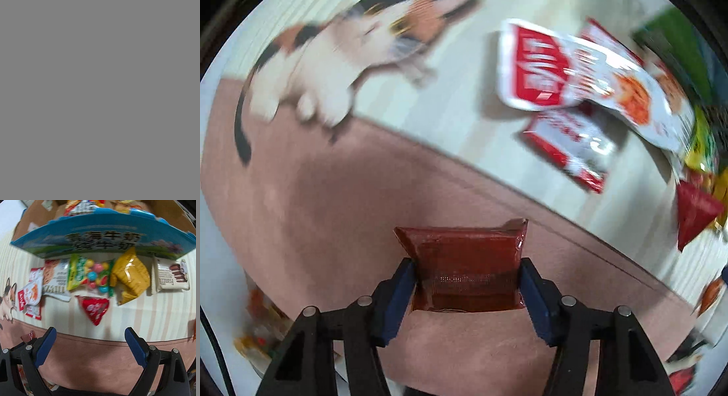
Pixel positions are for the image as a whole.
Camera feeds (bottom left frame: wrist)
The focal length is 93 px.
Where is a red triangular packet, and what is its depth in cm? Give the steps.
Position in the image: (95, 309)
Edge pixels: (90, 320), (92, 297)
Size in pixels = √((92 − 90)² + (320 − 297)²) = 23 px
Physical size ≈ 4.3 cm
Distance from the camera = focal length × physical size / size in pixels = 93 × 4.3 / 23 = 17.4 cm
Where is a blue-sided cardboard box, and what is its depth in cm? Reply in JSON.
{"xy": [106, 240], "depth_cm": 12.8}
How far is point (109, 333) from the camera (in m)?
0.190
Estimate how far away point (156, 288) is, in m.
0.147
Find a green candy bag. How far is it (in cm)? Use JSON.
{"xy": [89, 275], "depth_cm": 16.1}
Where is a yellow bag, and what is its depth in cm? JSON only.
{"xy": [130, 277], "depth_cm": 13.1}
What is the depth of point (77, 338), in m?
0.205
